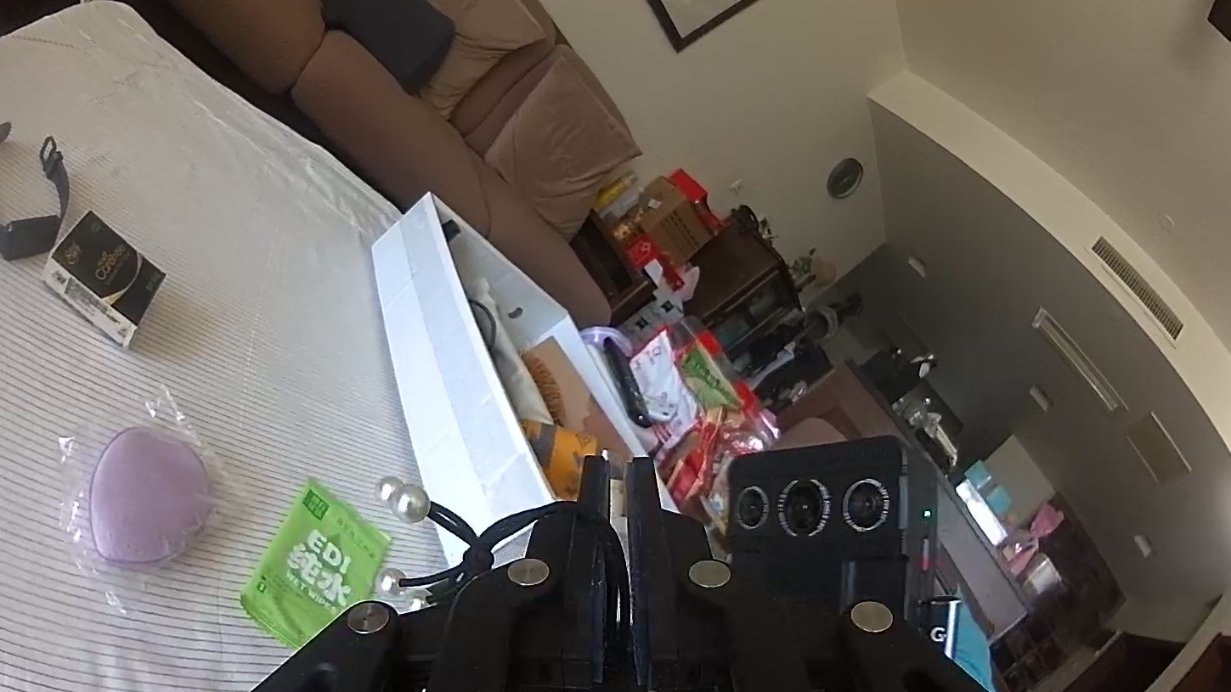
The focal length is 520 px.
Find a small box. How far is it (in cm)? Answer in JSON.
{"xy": [669, 220], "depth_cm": 247.8}
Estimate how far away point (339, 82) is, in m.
0.892
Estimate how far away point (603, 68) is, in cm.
196.7
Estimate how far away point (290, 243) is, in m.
0.426
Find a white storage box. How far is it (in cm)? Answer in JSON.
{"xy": [476, 462], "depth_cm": 36.1}
